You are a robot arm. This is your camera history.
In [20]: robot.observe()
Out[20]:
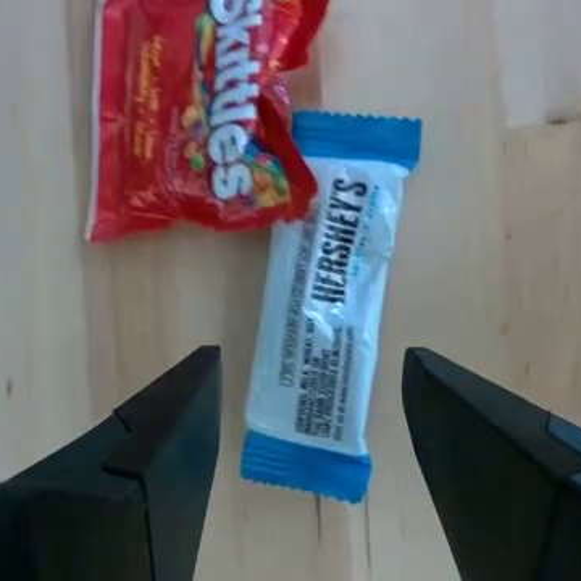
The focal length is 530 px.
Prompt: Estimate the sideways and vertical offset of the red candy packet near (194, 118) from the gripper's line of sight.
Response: To line the gripper up with the red candy packet near (194, 118), it should move 32 mm to the left and 49 mm up.

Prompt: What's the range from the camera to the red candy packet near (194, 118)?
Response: The distance from the camera to the red candy packet near (194, 118) is 134 mm.

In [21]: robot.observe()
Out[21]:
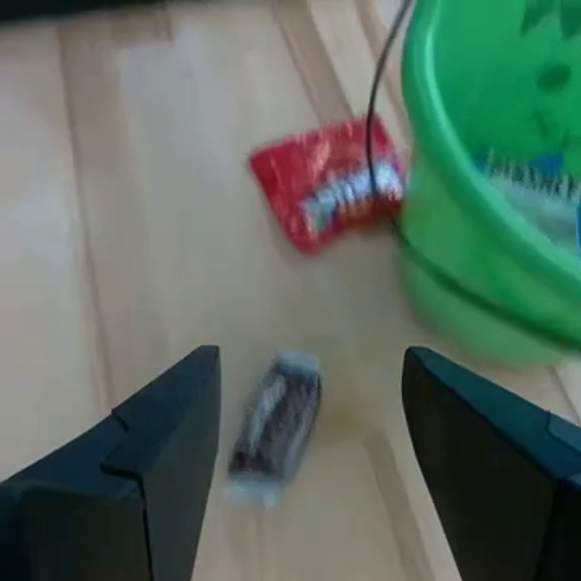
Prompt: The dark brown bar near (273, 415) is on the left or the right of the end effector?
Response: Compared with the jaws, the dark brown bar near (273, 415) is off to the left.

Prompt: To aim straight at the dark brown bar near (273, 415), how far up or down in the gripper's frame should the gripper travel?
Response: In the tool frame, the up-or-down offset from the tool line to the dark brown bar near (273, 415) is 78 mm down.

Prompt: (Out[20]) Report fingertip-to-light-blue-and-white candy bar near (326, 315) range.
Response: From the fingertips, the distance to the light-blue-and-white candy bar near (326, 315) comes to 21 mm.

